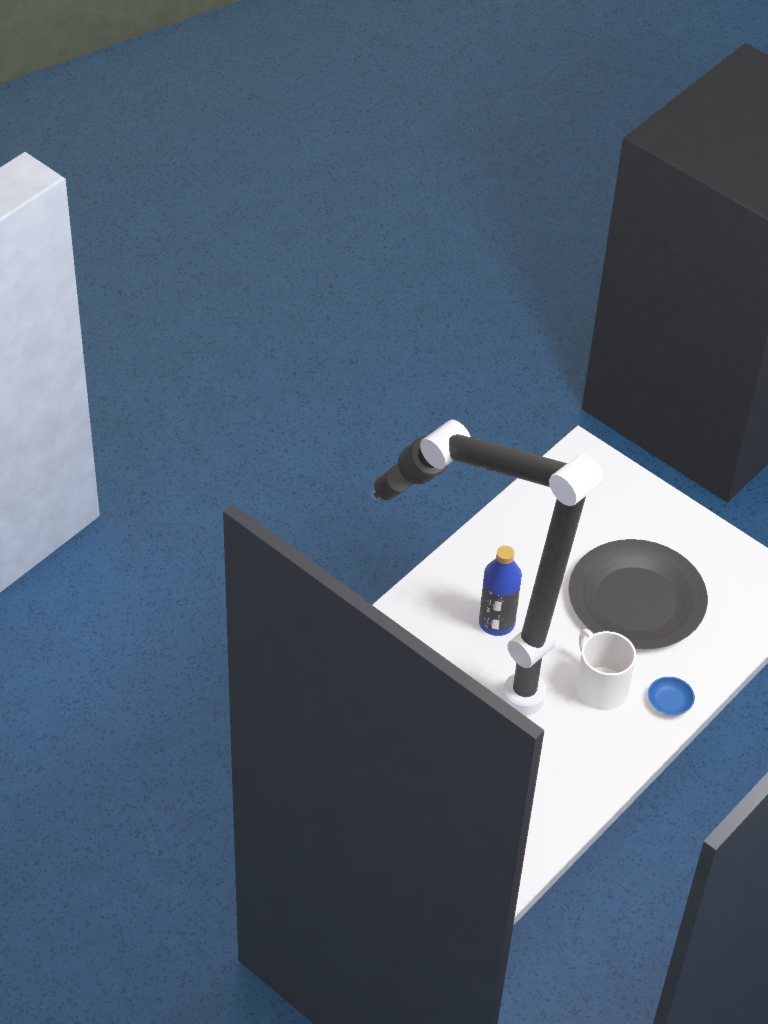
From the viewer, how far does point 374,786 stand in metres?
3.410

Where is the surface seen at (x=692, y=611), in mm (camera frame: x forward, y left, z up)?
(3806, -537, -173)

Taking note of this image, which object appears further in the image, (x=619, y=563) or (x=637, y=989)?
(x=637, y=989)

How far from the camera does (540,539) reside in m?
3.916

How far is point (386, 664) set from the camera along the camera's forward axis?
3.153 metres

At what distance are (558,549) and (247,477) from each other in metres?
1.851

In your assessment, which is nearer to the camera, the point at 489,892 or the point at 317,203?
the point at 489,892

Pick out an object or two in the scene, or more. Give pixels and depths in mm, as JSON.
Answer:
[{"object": "plate", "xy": [638, 592], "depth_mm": 3841}, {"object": "bottle", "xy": [500, 593], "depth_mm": 3682}]

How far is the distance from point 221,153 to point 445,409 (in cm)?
107.4

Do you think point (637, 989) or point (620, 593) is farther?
point (637, 989)

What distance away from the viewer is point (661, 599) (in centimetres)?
383.3

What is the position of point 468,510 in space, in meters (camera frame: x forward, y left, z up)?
(5.032, -0.195, 0.003)

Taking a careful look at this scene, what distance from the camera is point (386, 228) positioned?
5.634 m

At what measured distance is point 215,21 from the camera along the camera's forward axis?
6.159 meters

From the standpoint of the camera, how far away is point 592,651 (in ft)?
12.106

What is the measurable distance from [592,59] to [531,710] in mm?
2945

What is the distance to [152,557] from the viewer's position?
193.35 inches

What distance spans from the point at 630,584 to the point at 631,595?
0.025m
